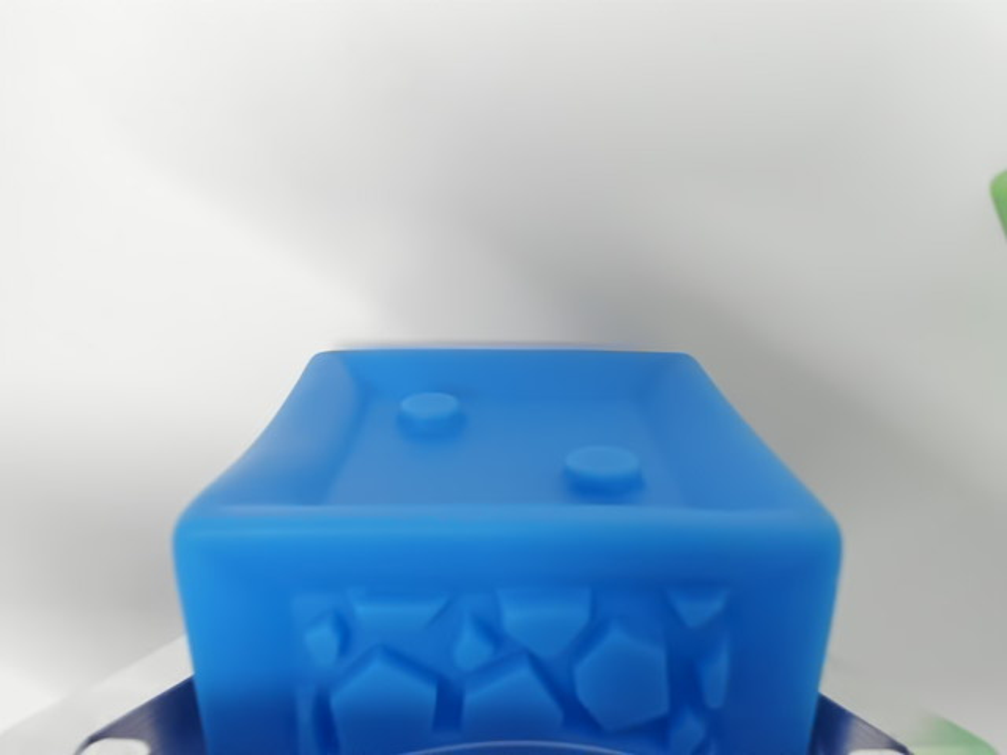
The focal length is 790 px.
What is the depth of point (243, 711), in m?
0.074
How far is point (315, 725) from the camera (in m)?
0.074
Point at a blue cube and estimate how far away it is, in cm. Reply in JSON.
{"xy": [463, 546], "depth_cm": 6.7}
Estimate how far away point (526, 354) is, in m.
0.107
